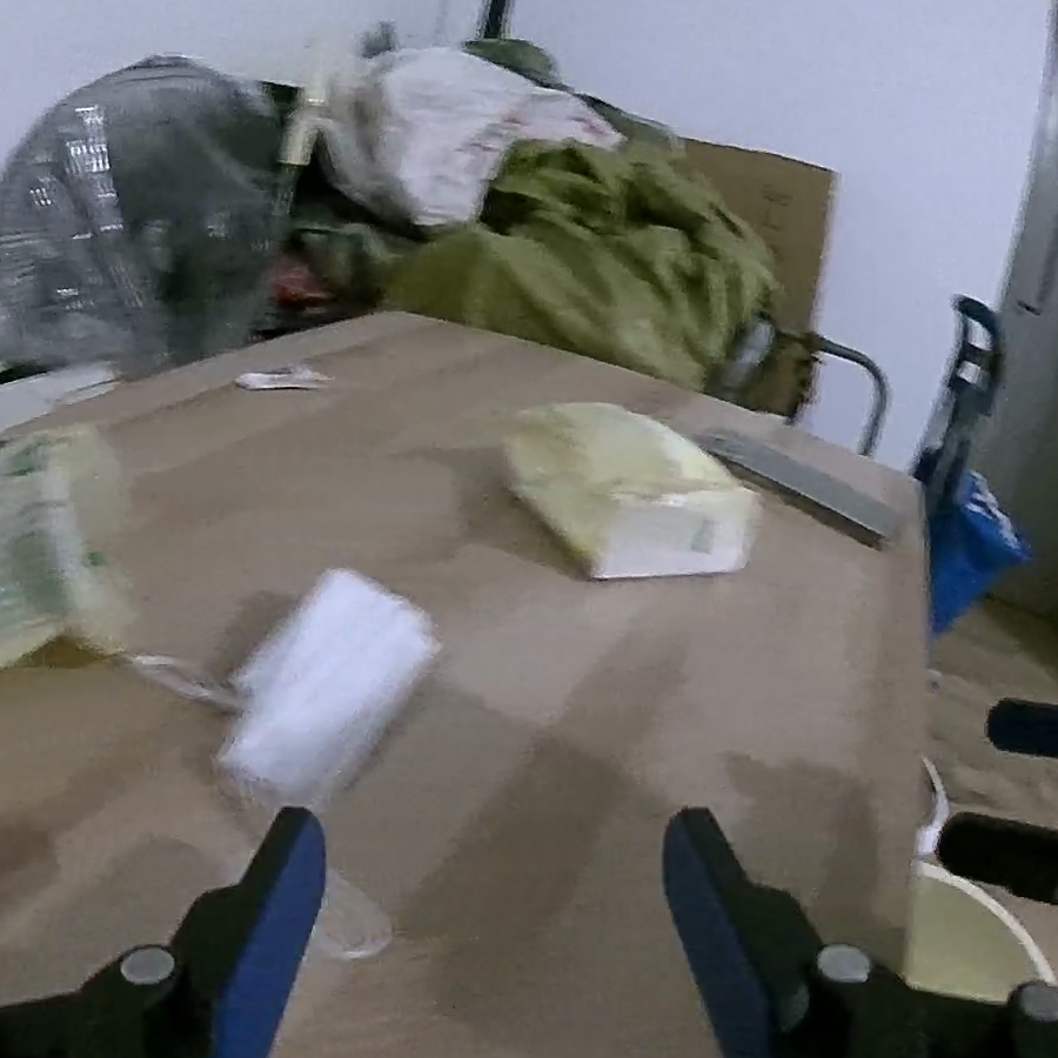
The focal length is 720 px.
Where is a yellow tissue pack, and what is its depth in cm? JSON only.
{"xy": [630, 488], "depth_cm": 33.5}
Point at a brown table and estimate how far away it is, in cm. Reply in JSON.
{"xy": [560, 776], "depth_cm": 24.4}
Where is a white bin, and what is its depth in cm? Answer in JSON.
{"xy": [989, 946], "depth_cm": 35.9}
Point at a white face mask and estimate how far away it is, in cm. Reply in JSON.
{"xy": [330, 700], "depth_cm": 23.8}
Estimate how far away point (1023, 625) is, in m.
2.074
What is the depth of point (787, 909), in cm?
8.6
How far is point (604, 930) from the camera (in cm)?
19.5
